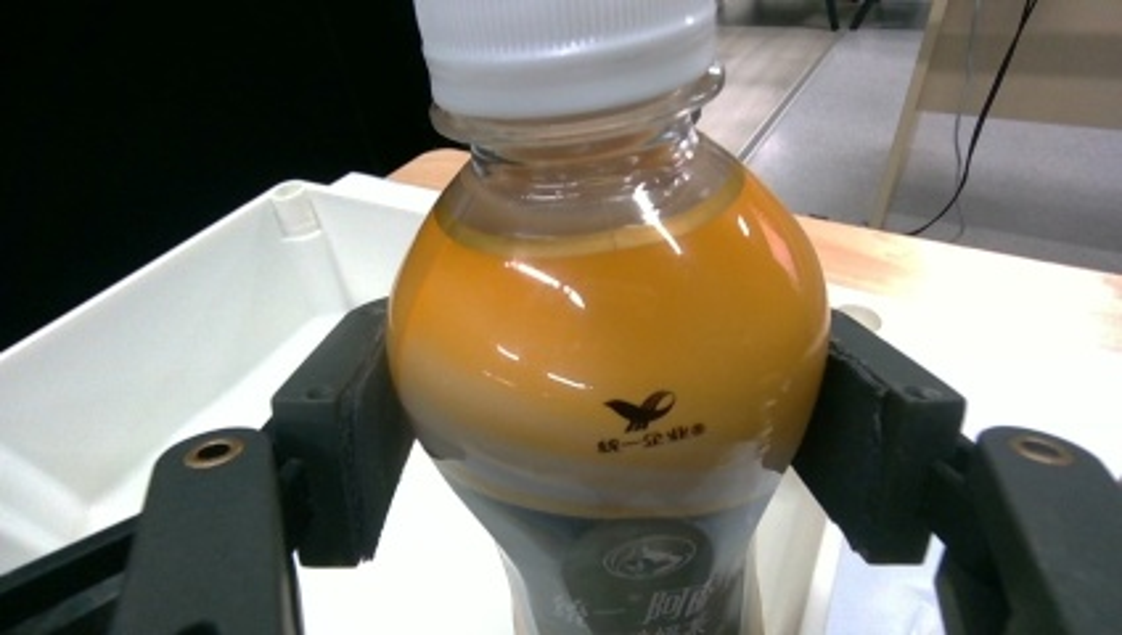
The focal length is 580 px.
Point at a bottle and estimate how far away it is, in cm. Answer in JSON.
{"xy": [609, 310], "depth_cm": 6.4}
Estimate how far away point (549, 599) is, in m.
0.091
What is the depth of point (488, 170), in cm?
7.2
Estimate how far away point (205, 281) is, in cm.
27.5
